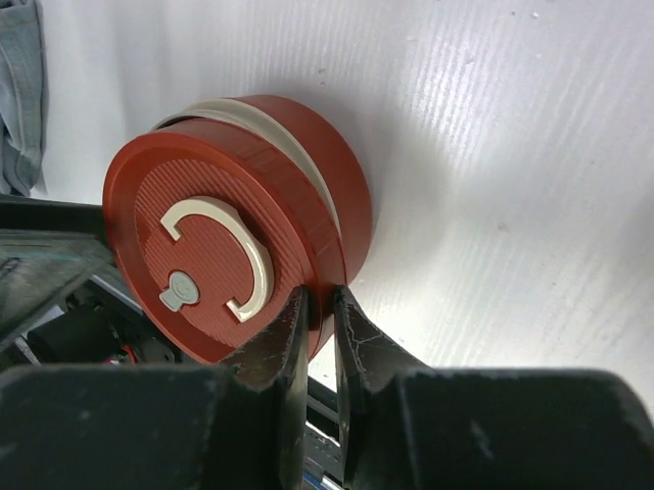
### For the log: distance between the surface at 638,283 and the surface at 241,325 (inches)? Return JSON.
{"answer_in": 6.1}

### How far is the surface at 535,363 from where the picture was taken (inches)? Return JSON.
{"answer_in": 7.1}

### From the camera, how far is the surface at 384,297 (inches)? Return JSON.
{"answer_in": 8.3}

